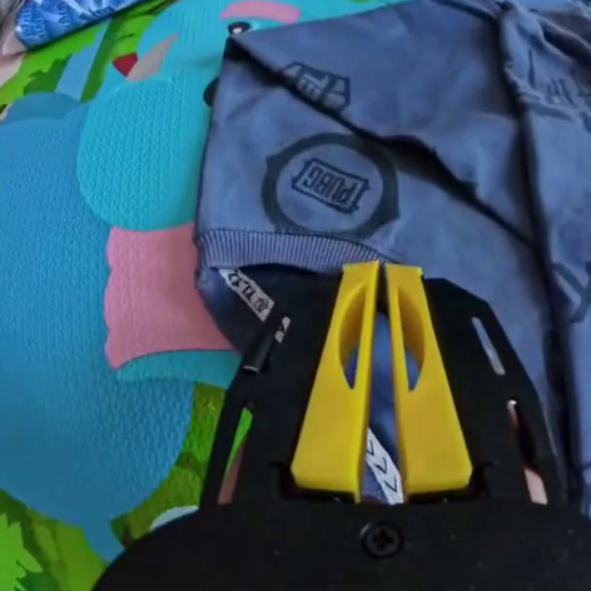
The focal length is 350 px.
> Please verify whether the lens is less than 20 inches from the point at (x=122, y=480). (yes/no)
yes
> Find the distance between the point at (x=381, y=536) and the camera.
2.0 inches
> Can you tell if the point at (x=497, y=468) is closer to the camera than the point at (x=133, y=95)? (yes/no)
yes
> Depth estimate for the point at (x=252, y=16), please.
12.9 inches
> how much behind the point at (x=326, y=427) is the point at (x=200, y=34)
10.0 inches
